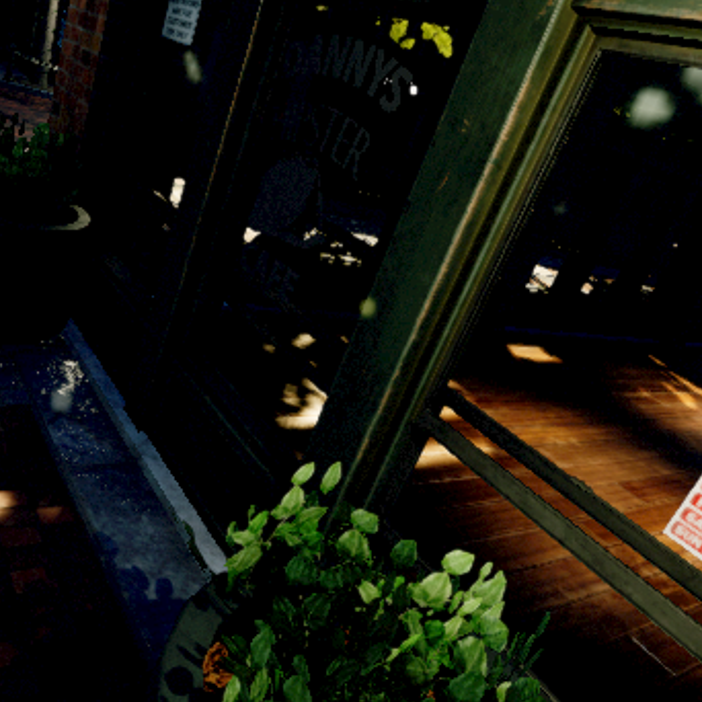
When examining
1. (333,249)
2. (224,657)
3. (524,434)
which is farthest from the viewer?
(333,249)

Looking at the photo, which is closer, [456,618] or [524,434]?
[456,618]

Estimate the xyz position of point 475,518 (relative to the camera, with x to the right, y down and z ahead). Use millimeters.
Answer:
(725, 1035, 4277)

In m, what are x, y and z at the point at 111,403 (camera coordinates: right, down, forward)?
(-1.45, 0.31, 3.76)

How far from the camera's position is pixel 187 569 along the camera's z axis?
114 inches

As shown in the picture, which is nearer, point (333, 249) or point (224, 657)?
point (224, 657)

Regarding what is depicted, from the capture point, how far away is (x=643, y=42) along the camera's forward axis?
6.02ft

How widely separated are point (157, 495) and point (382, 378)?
5.35 feet

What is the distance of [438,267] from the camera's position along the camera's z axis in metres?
2.11

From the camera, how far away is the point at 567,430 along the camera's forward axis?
21.0 feet

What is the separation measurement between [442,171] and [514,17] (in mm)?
450

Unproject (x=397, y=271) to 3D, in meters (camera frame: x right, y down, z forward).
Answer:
(0.13, -0.26, 2.23)

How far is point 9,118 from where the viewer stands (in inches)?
457

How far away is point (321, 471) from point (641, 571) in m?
2.91

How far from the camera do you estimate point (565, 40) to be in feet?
6.35

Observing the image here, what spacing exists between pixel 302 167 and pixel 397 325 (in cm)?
82

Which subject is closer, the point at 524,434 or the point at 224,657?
the point at 224,657

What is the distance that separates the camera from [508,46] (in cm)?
196

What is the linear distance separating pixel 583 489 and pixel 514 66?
1190 millimetres

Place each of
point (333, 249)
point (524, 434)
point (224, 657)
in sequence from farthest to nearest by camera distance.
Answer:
point (333, 249) > point (524, 434) > point (224, 657)

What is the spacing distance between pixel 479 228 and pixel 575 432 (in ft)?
15.5

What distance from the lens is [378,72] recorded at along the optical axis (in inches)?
91.6

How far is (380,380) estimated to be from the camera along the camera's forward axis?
7.45ft
